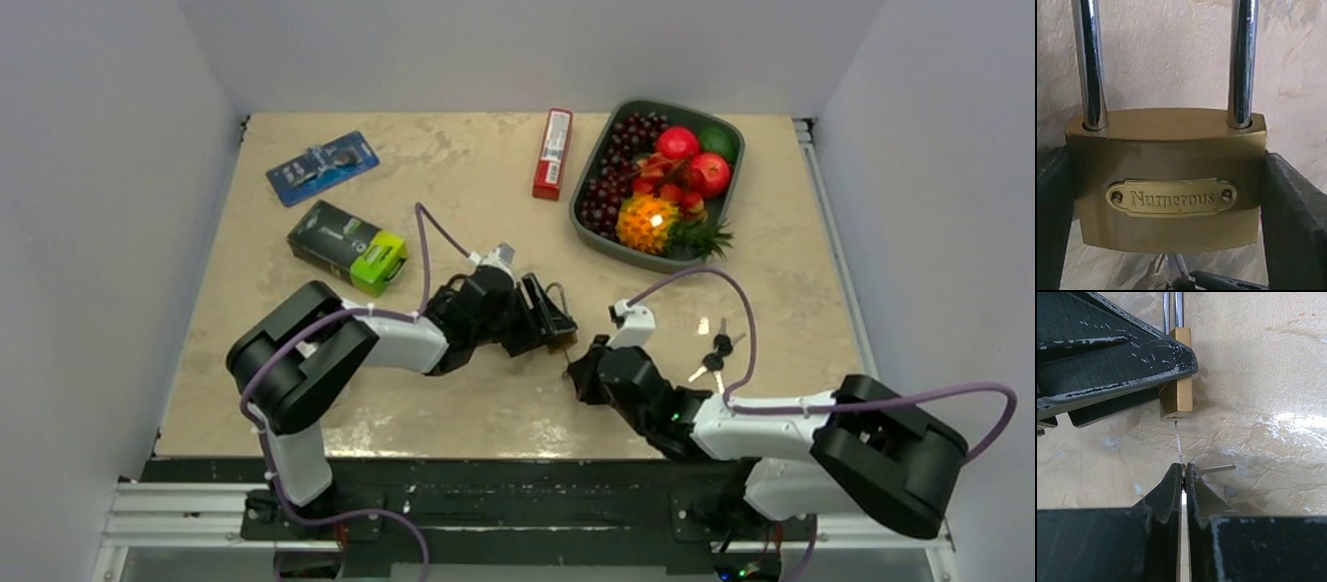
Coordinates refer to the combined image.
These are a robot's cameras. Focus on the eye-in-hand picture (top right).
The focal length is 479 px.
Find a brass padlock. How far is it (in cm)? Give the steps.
Location: (1166, 194)
Edges: (1078, 53), (1254, 53)
Size in pixels = 1254 − 1078 = 176 px
Actual size ≈ 4.6 cm
Distance from the camera = focal length × actual size / size in pixels = 479 × 4.6 / 176 = 12.5 cm
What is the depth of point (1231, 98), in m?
0.130
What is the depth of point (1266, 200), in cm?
12.7
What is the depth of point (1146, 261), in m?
0.200
